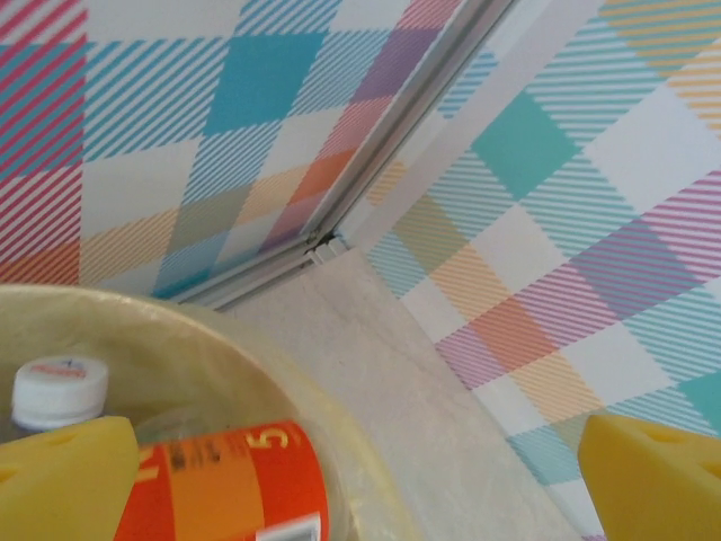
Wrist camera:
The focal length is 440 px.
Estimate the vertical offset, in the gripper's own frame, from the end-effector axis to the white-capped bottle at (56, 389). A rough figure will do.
Down 4 centimeters
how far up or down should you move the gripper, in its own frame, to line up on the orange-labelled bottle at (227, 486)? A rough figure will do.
Down 6 centimeters
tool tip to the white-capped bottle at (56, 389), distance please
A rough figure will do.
13 centimeters
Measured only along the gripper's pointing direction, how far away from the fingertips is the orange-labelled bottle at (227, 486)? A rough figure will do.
3 centimeters
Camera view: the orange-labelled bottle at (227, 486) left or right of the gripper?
Left
